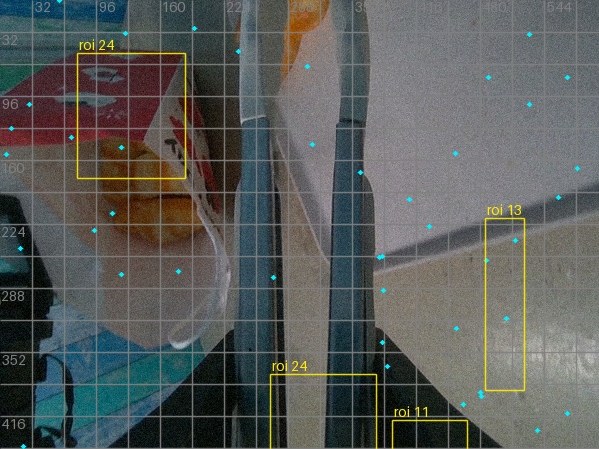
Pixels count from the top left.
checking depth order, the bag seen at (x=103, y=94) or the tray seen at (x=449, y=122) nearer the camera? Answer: tray
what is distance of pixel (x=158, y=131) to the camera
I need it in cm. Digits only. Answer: 25.4
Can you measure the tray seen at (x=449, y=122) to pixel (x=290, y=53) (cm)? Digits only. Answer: 13.5
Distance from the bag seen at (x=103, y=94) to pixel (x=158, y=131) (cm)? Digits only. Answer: 7.4
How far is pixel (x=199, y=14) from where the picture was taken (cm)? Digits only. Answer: 39.2
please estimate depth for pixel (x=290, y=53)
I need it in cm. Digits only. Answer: 26.4
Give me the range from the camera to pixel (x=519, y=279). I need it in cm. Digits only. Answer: 17.7
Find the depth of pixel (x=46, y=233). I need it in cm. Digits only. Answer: 30.6
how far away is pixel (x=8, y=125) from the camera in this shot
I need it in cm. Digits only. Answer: 23.1
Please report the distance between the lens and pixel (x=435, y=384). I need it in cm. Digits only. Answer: 24.1
